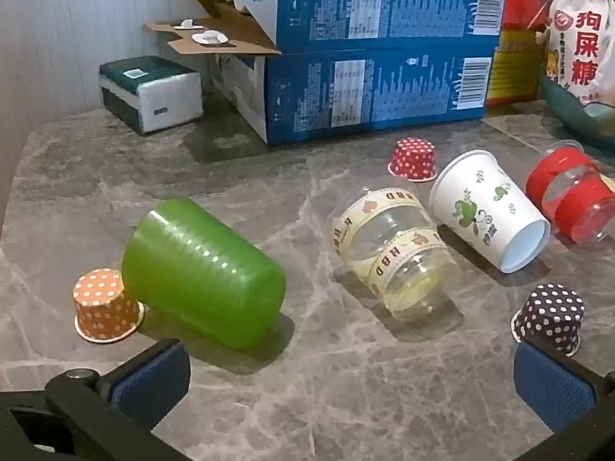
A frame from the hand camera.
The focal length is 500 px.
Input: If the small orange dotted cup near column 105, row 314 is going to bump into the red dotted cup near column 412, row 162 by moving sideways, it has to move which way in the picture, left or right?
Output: right
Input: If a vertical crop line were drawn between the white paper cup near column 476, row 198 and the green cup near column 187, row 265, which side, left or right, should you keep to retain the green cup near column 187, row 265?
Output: left
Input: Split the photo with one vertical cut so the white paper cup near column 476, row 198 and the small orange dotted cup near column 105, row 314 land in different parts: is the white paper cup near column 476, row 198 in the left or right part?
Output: right
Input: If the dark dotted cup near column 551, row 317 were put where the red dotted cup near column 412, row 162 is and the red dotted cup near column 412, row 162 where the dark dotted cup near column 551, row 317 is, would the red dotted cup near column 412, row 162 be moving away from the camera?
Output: no
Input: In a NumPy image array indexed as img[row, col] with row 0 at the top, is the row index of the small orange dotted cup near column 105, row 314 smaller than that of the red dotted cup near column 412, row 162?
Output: no
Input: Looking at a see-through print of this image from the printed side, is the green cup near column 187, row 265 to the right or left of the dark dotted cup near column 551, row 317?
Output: left
